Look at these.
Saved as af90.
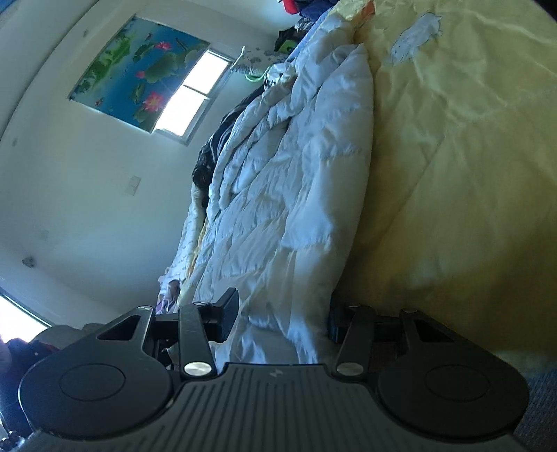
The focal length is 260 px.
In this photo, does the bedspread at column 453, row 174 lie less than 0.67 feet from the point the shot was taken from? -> Yes.
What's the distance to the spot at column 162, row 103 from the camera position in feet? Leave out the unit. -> 7.0
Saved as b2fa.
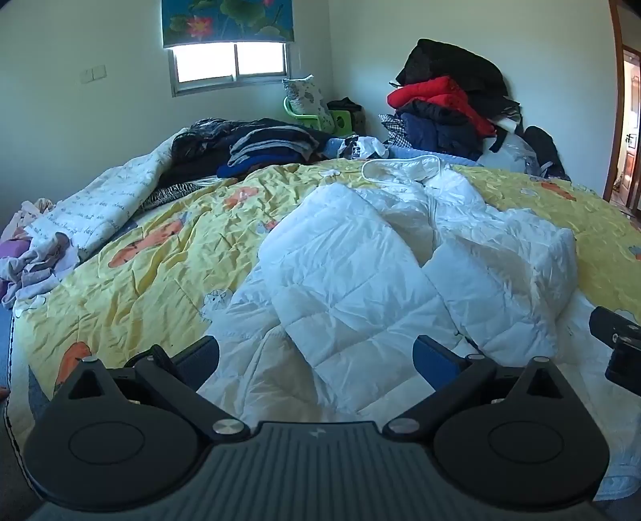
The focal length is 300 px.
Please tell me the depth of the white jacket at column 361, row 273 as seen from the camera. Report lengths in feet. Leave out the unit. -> 1.0
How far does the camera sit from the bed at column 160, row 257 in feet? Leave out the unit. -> 1.7
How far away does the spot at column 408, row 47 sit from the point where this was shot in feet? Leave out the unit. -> 6.3
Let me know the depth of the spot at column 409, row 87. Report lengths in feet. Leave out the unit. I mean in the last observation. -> 5.3
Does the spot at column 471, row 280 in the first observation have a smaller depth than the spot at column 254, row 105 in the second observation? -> Yes.
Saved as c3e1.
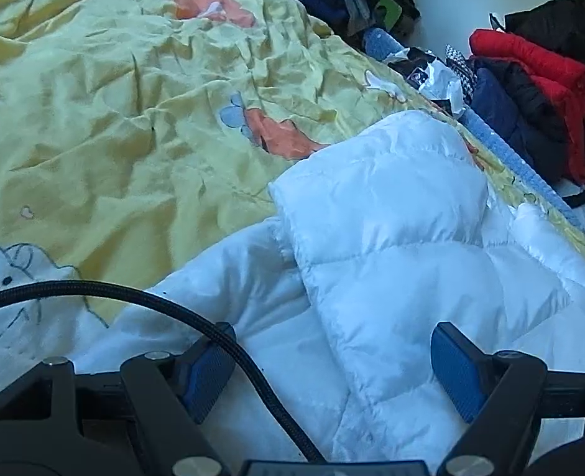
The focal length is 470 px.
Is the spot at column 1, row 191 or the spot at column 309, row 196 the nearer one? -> spot at column 1, row 191
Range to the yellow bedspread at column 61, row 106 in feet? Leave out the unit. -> 0.7
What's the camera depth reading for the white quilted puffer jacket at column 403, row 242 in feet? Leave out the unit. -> 0.6
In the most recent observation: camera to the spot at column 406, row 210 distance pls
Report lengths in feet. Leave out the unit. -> 0.6
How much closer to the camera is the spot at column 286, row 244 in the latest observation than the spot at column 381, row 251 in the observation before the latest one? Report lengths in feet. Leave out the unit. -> 0.4
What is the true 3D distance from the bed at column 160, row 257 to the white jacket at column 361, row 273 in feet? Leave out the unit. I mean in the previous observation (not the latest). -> 1.3
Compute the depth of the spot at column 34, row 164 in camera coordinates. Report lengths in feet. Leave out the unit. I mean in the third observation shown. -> 0.6
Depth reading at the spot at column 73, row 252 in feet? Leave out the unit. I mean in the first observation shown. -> 6.4
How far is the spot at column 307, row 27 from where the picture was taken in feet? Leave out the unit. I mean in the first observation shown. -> 4.4
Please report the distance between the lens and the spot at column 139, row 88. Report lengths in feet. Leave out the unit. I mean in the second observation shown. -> 4.9
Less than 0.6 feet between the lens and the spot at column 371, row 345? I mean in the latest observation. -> Yes.
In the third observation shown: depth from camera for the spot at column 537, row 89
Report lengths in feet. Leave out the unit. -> 4.6
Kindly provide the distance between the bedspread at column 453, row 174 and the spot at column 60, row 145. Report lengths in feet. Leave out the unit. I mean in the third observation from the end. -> 9.6
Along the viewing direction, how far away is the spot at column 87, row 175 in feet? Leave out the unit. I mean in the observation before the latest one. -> 4.8
